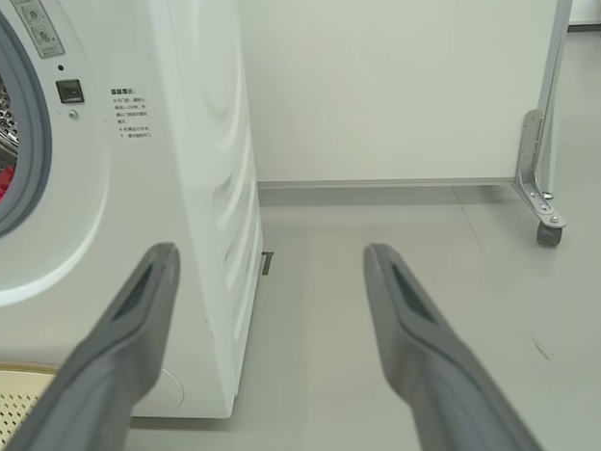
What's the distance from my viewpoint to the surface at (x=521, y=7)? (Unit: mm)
The camera is 883 mm from the surface at (x=521, y=7).
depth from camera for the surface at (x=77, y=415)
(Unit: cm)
Somewhere near 6.2 cm.
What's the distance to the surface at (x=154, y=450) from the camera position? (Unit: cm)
Depth: 60.0 cm.
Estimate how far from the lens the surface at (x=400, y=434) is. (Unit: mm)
The surface at (x=400, y=434) sits about 626 mm away.
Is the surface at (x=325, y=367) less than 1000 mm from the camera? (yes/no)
Yes.
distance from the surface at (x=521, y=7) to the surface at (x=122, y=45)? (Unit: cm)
My estimate is 79.2 cm.
